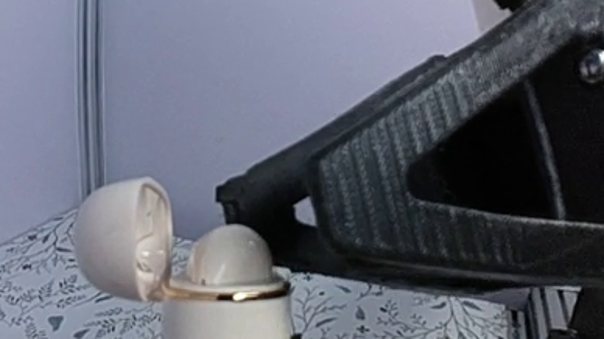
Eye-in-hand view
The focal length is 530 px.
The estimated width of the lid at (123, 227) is 17 mm.
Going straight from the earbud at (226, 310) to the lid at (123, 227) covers 21 mm.
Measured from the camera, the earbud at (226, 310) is 75 mm away.
